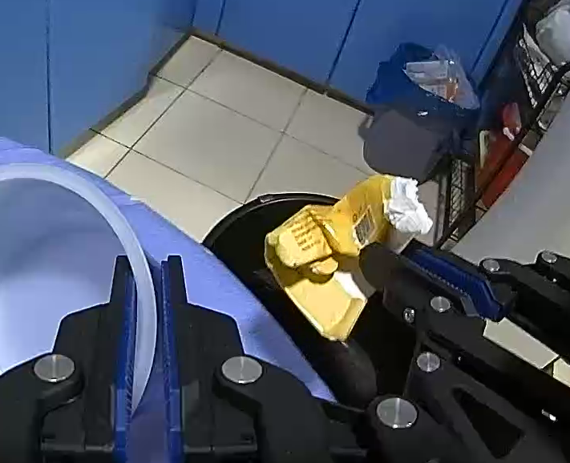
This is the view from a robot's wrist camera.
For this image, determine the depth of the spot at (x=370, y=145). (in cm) Roughly 133.2 centimetres.
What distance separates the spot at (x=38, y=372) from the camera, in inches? Roughly 2.8 inches.
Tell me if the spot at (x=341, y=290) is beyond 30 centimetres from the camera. No.
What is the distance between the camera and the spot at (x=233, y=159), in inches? Roughly 46.9 inches.
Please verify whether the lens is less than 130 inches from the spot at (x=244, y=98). Yes.
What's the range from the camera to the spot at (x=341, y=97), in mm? Roughly 1484 millimetres.
